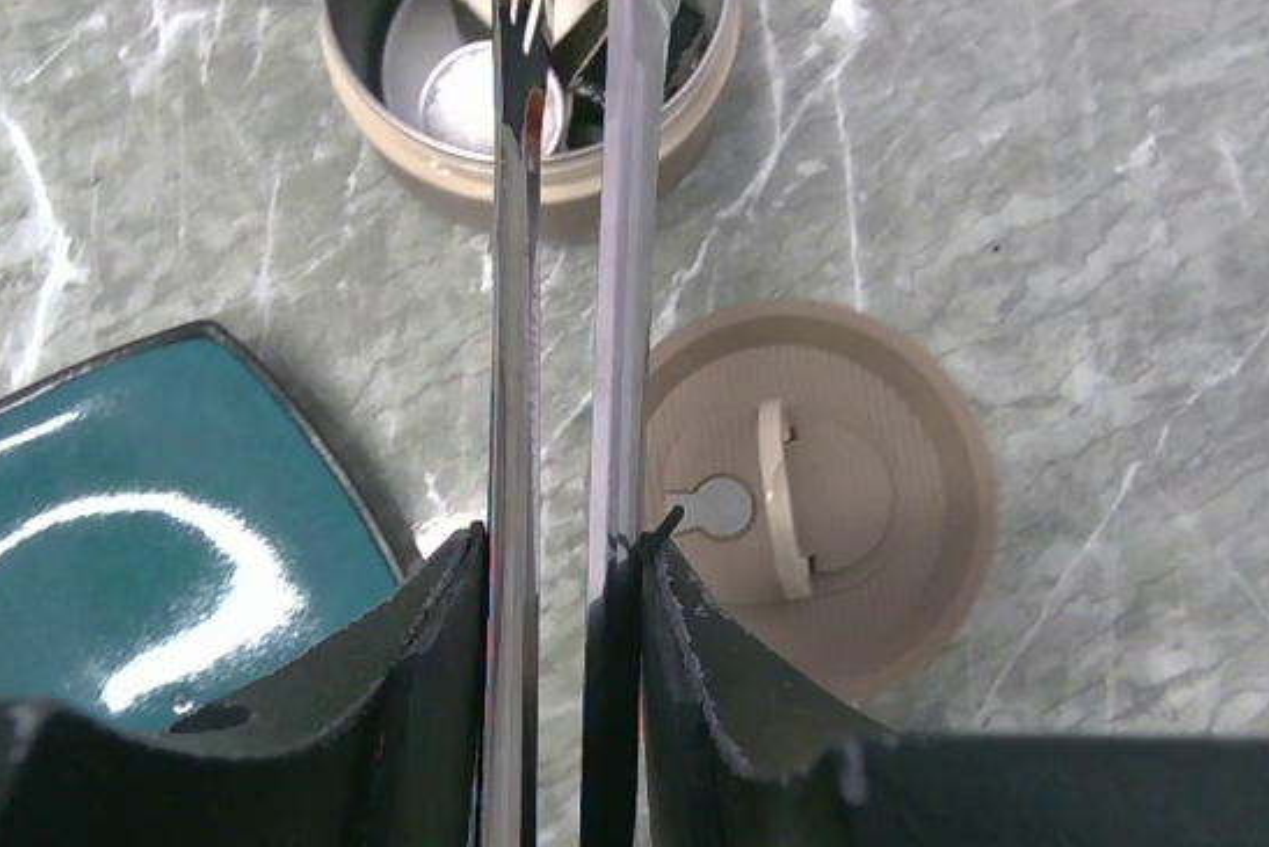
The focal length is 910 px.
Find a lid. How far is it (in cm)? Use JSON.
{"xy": [817, 449], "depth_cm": 25.7}
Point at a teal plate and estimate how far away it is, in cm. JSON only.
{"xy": [121, 544], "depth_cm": 25.6}
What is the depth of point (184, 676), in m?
0.255
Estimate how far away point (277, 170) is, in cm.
28.8
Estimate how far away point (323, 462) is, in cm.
25.4
